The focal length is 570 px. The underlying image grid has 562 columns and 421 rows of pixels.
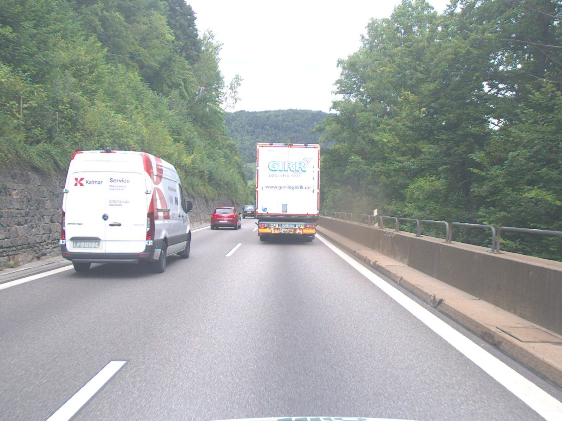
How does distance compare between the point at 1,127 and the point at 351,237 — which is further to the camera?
the point at 351,237

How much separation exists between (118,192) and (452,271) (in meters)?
6.47

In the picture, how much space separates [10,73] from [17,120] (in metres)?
1.30

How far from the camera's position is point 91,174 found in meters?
10.9

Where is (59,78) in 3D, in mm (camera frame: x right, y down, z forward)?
(-8597, -4918, 22215)

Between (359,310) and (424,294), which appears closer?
(359,310)

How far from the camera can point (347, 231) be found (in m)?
26.3

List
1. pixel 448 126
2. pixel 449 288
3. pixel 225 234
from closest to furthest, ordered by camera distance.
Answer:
pixel 449 288 < pixel 448 126 < pixel 225 234

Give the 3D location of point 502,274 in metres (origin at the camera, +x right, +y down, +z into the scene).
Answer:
(3.18, 0.88, 8.08)

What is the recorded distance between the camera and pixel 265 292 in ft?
33.3

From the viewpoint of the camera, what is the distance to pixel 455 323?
7634mm

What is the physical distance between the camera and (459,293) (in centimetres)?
929

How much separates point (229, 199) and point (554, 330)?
7054 centimetres

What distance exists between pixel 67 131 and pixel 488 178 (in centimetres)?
1666

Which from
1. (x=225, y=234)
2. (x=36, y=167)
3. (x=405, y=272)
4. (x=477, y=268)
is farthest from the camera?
(x=225, y=234)

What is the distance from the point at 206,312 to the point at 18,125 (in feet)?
30.7

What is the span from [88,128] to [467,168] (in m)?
16.0

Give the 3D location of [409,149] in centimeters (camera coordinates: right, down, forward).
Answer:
(990, -446, 4343)

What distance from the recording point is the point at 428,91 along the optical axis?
23927mm

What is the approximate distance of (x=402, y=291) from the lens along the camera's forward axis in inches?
411

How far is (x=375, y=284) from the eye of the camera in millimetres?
11429

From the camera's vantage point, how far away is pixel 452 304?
325 inches

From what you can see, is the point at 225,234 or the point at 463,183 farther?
the point at 225,234
